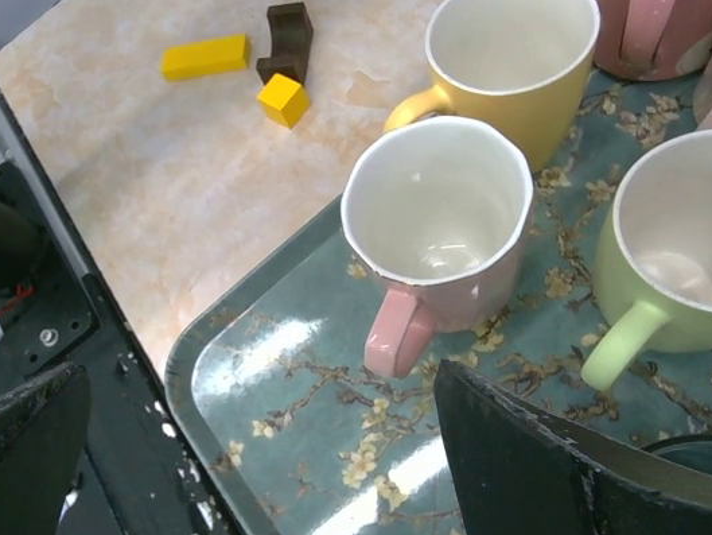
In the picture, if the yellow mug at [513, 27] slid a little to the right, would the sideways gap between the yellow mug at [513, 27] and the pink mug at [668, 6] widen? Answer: No
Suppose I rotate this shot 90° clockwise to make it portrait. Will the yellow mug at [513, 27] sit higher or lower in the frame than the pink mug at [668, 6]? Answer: Higher
